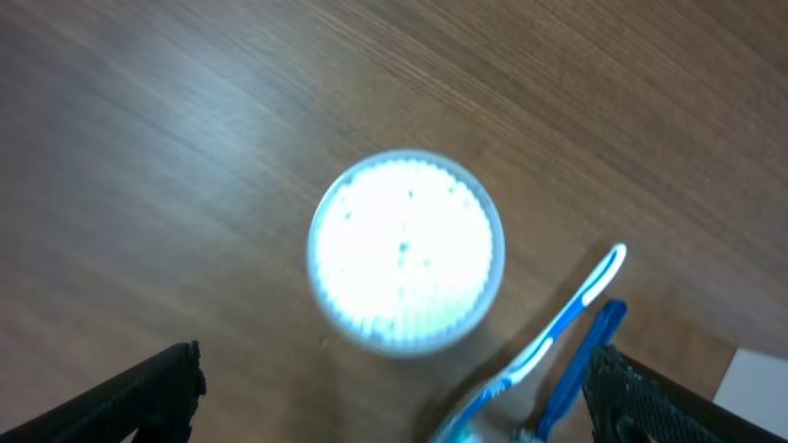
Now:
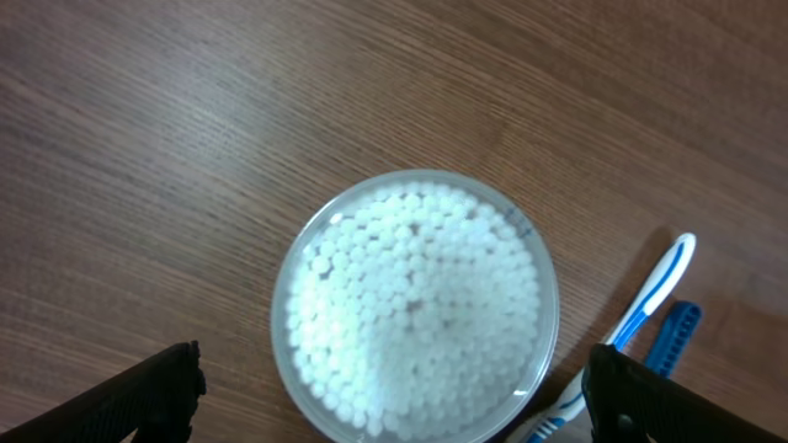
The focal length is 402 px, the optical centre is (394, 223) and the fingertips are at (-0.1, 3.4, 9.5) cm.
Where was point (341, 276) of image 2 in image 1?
[357, 219]
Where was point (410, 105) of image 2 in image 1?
[415, 119]
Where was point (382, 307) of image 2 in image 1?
[383, 244]
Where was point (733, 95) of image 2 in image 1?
[664, 143]
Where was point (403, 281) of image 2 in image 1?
[399, 229]
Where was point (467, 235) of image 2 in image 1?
[446, 202]
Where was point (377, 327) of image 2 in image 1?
[378, 259]
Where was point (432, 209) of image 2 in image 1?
[424, 181]
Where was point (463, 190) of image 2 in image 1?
[446, 169]
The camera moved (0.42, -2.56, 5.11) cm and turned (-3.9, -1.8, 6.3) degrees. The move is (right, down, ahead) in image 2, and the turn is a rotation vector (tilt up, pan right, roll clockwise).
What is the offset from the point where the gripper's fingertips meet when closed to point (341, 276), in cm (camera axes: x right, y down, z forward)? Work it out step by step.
In image 1: (357, 219)
Lens distortion: small
Corrected for the turn = (357, 219) rotated by (3.9, 1.8, -6.3) degrees = (368, 195)
Disparity in y = 195 - 276 = -81 px
Pixels from centre = 195 - 223 = -28 px
Depth = (focal length · move down - pixels from centre · move ahead) / disparity = (402 · (-2.56) - (-28) · 5.11) / (-81) = (-1029.12 - (-143.08)) / (-81) = -886.04 / (-81) = 10.9 cm
Right of the camera = (x - centre x) · depth / focal length = (341 - 394) · 10.9 / 402 = -1.4 cm
Down from the camera = (y - centre y) · depth / focal length = (276 - 223) · 10.9 / 402 = 1.4 cm
Offset = (right, down, depth) - fingertips = (-1.4, 1.4, 10.9) - (-0.1, 3.4, 9.5) = (-1.3, -2.0, 1.4) cm
If I closed now, would that point be between the fingertips? no
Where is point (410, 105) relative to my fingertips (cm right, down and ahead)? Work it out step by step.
In image 1: (415, 119)
Lens distortion: small
Corrected for the turn = (415, 119) rotated by (3.9, 1.8, -6.3) degrees = (415, 87)
Disparity in y = 87 - 105 = -18 px
Pixels from centre = 87 - 223 = -136 px
Depth = (focal length · move down - pixels from centre · move ahead) / disparity = (402 · (-2.56) - (-136) · 5.11) / (-18) = (-1029.12 - (-694.96)) / (-18) = -334.16 / (-18) = 18.6 cm
Right of the camera = (x - centre x) · depth / focal length = (410 - 394) · 18.6 / 402 = 0.7 cm
Down from the camera = (y - centre y) · depth / focal length = (105 - 223) · 18.6 / 402 = -5.5 cm
Offset = (right, down, depth) - fingertips = (0.7, -5.5, 18.6) - (-0.1, 3.4, 9.5) = (0.8, -8.9, 9.1) cm
If I closed now, would that point be between the fingertips? no
